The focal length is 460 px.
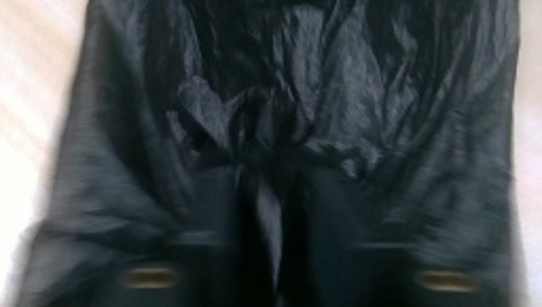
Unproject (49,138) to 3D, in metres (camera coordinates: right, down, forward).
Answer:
(-0.064, -0.004, 0.127)

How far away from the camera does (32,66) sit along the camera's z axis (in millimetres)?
139

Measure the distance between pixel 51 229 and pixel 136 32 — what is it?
60 millimetres

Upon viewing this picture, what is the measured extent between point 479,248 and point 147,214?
0.073 metres

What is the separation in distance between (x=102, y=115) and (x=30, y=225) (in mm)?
35

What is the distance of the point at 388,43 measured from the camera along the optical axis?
0.131 meters

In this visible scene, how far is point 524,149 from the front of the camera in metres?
0.130

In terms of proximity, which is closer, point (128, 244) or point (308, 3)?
point (128, 244)

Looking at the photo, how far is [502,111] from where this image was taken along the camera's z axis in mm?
125

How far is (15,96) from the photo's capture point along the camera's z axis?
13.5cm

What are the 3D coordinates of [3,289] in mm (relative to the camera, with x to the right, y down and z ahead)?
(-67, 34, 107)

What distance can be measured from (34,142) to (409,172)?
0.340ft

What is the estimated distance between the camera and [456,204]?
0.355 ft

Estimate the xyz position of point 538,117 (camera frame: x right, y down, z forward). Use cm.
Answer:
(7.7, -1.0, 14.2)

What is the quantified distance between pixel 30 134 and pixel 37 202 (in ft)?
0.079

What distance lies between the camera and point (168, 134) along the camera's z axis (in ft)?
0.377

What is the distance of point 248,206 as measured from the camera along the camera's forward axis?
0.103m

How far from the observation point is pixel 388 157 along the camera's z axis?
0.381ft

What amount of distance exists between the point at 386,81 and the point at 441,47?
19 millimetres

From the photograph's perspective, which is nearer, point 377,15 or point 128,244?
point 128,244
